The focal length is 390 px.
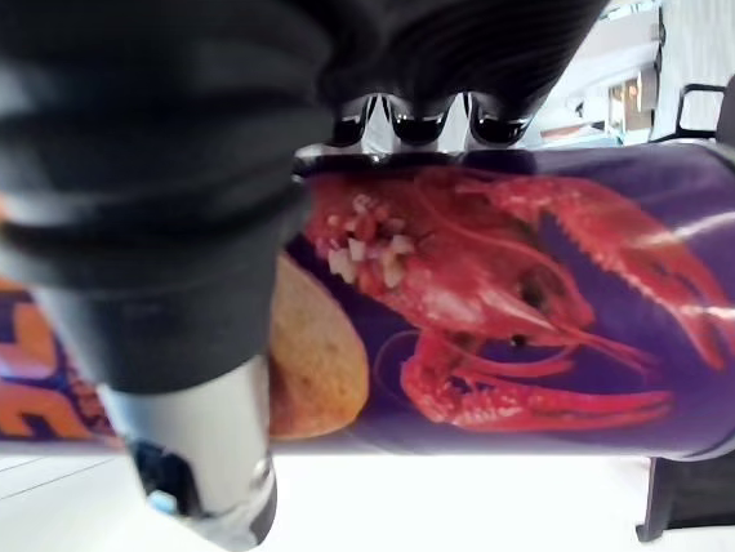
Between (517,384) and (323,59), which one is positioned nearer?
(323,59)

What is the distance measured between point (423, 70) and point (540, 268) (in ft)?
0.152

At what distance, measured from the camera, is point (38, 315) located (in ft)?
0.253

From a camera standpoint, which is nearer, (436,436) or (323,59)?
(323,59)

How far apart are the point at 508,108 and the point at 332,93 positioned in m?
0.044

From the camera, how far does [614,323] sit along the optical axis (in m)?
0.085

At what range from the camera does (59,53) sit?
3.6cm

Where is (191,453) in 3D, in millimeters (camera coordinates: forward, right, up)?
(63, -30, -30)

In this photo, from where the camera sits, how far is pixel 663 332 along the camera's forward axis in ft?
0.278

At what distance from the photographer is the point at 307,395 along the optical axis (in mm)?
86

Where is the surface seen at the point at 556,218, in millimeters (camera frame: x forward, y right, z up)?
(88, 41, 12)

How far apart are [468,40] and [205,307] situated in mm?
61

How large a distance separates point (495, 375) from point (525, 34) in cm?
6.4

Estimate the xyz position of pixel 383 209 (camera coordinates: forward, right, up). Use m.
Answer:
(0.086, 0.003, 0.014)

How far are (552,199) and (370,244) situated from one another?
0.136 feet

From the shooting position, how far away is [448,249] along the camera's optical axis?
8.5cm

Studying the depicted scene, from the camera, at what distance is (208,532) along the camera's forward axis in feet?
0.237

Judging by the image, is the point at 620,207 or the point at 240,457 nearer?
the point at 240,457

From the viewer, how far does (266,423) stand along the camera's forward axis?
0.244 ft

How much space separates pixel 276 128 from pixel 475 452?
3.27 inches

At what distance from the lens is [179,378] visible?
2.22 inches
